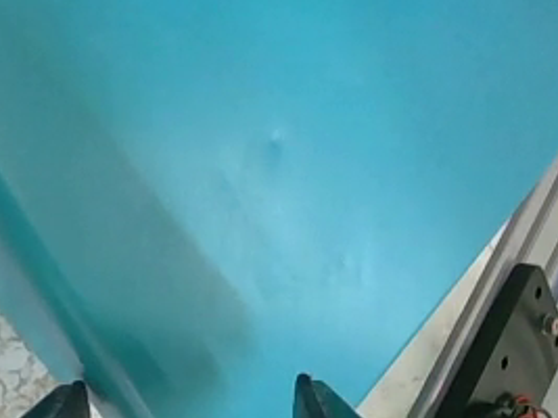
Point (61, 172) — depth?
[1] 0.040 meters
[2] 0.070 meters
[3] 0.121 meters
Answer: 3
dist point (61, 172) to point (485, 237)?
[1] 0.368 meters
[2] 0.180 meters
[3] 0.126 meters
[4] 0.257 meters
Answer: 3
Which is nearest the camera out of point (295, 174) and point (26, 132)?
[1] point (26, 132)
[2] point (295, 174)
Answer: 1
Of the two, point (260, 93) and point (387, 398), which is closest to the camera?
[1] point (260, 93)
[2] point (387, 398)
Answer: 1
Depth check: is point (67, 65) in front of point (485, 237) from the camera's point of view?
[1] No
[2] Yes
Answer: 2
